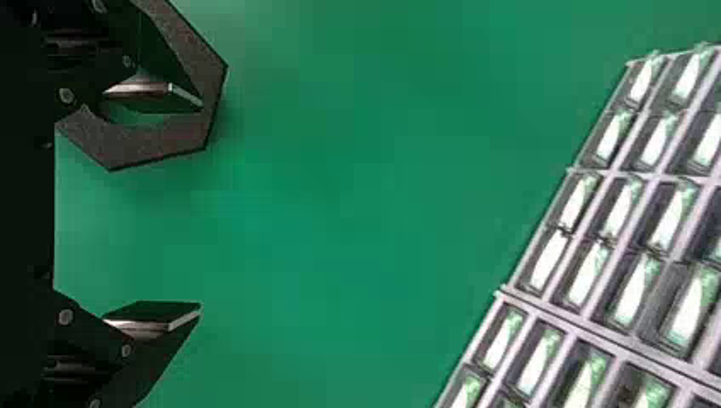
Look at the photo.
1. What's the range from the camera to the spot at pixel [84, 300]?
Looks like 30.4 cm.
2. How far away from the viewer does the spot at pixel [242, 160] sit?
Its depth is about 33.3 cm.
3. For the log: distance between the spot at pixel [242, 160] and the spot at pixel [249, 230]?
~6.4 cm
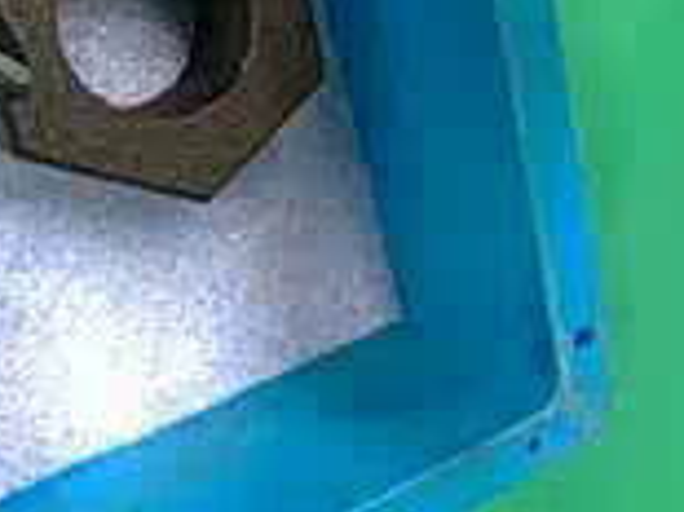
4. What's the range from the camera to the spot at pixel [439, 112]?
Looks like 28.9 cm.
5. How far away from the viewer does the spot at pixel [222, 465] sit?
Its depth is about 29.4 cm.
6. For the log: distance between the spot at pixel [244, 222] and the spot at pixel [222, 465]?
~8.1 cm
